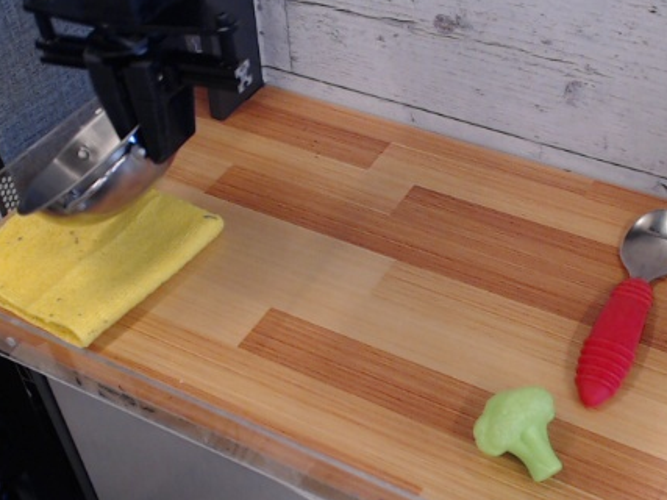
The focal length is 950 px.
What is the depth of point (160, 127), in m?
0.409
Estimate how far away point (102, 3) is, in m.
0.377
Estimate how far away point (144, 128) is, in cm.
42.9
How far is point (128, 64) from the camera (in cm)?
40.3
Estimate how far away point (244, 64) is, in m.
0.389
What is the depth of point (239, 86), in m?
0.390
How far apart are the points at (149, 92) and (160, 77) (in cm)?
1.1
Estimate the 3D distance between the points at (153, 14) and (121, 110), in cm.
4.7
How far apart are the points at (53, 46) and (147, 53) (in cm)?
5.1
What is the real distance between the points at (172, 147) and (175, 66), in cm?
3.9
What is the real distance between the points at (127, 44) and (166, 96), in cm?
3.3
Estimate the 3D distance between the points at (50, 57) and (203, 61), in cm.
7.8
